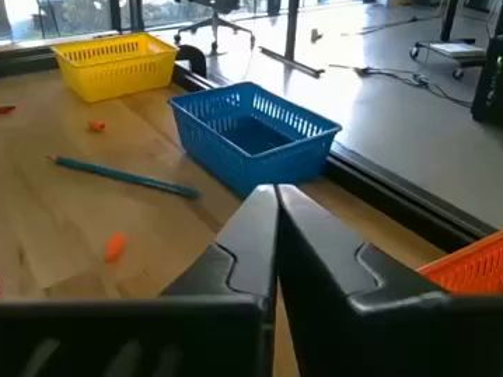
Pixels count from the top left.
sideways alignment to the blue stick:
Left by 18cm
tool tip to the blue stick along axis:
32cm
